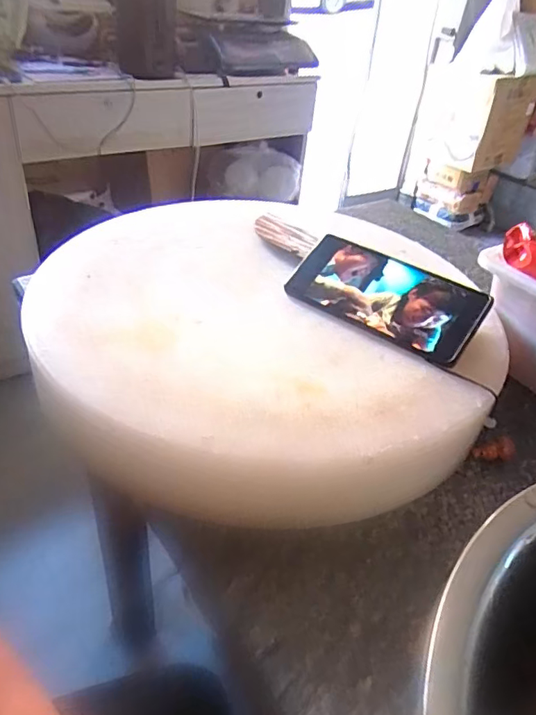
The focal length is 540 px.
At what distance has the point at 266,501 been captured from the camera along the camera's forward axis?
349 mm

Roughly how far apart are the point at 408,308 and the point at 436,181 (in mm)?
2382

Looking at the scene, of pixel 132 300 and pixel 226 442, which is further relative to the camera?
pixel 132 300

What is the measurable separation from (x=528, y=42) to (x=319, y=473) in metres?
2.613

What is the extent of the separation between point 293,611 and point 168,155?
4.880 feet

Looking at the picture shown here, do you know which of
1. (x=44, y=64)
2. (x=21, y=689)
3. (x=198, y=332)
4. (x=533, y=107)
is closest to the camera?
(x=21, y=689)

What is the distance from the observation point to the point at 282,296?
1.559ft

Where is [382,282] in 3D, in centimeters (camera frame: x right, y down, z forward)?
(9.7, -6.4, 45.4)

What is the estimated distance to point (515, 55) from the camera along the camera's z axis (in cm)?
232.8

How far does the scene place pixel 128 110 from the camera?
140.3cm

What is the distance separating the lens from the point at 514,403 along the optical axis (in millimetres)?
495

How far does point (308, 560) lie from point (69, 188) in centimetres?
164.0

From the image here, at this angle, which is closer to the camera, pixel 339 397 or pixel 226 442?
pixel 226 442

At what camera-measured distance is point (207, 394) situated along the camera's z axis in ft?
1.213

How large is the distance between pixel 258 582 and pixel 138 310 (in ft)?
0.761

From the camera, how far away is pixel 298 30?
6.607ft

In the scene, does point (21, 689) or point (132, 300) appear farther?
point (132, 300)

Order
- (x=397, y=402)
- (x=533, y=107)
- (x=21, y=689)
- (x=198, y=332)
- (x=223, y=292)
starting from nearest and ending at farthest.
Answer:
(x=21, y=689), (x=397, y=402), (x=198, y=332), (x=223, y=292), (x=533, y=107)

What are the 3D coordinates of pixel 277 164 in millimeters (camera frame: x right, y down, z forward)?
(30, -617, 1710)

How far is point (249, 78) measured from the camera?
5.169ft

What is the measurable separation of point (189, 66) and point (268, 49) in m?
0.372

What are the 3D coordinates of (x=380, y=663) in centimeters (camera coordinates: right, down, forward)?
(6.4, 17.4, 30.4)

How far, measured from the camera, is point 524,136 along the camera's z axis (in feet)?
8.182
